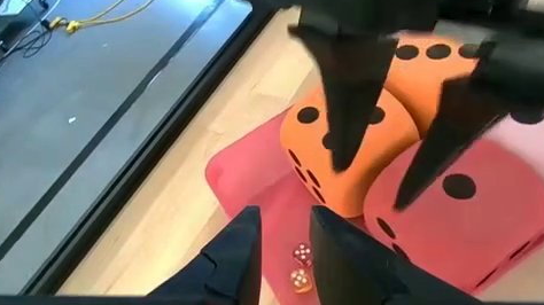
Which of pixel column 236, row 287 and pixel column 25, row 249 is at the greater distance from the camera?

Pixel column 25, row 249.

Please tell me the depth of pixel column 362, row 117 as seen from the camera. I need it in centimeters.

Roughly 19.2 centimetres.

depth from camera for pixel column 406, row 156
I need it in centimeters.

Roughly 25.2 centimetres.

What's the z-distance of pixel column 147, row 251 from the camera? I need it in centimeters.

Roughly 35.2 centimetres.

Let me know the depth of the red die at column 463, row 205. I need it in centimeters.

Roughly 22.4 centimetres.

